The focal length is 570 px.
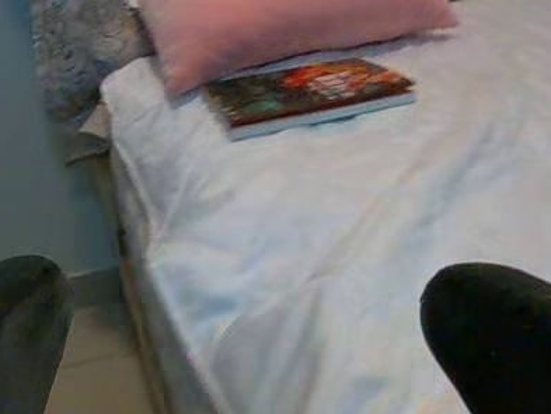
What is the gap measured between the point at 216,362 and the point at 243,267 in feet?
0.260

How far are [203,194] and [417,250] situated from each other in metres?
0.206

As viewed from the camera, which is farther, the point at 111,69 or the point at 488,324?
the point at 111,69

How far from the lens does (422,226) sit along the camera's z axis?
0.408 metres

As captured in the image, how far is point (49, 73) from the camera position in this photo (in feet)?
2.780

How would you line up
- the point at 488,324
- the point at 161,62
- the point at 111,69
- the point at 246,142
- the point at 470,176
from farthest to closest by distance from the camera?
the point at 111,69
the point at 161,62
the point at 246,142
the point at 470,176
the point at 488,324

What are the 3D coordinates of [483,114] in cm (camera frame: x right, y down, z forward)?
(19.5, -8.7, 57.1)

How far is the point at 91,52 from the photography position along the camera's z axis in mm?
833

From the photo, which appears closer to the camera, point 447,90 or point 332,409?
point 332,409

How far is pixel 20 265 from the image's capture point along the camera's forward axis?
0.088 metres

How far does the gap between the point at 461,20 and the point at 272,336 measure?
2.217 ft

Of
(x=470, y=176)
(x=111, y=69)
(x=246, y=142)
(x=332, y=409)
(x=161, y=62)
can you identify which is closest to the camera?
(x=332, y=409)

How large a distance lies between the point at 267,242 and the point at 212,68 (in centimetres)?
33.9

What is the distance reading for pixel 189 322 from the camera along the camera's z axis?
1.301 feet

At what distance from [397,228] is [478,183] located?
0.092 meters

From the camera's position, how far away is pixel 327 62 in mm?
722

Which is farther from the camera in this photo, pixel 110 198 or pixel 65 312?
pixel 110 198

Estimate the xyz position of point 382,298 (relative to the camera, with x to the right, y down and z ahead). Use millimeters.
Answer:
(63, 55, 348)

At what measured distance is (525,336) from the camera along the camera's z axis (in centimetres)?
8.1

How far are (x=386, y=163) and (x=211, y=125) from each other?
21.4 centimetres

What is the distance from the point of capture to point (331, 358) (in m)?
0.314

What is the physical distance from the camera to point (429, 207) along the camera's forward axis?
1.413 feet

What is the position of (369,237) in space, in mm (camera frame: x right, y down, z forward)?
(64, 22, 402)
